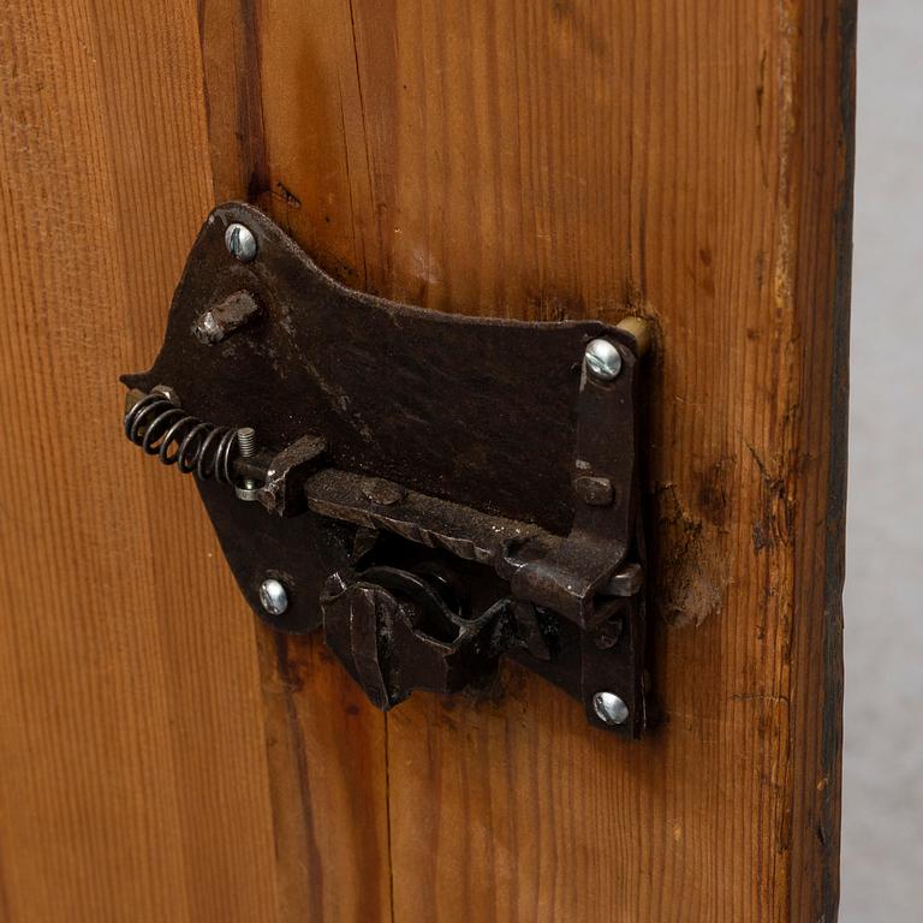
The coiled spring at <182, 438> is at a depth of 615 mm.
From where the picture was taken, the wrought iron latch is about 594 mm away.
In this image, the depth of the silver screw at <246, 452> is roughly 612 mm.
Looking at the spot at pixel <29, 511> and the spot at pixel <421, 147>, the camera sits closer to the spot at pixel <421, 147>.
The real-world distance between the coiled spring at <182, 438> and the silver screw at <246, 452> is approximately 18 mm.
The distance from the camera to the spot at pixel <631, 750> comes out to 601 mm.
